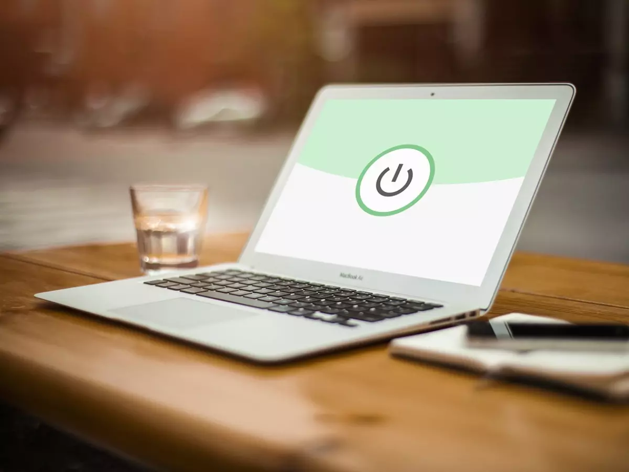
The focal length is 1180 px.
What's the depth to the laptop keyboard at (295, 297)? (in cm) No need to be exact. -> About 102 centimeters.
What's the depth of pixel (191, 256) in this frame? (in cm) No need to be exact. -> About 128 centimeters.
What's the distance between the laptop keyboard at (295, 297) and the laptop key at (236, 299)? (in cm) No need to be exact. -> About 5 centimeters.
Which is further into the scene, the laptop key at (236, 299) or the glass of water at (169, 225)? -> The glass of water.
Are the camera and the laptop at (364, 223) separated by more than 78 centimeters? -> Yep.
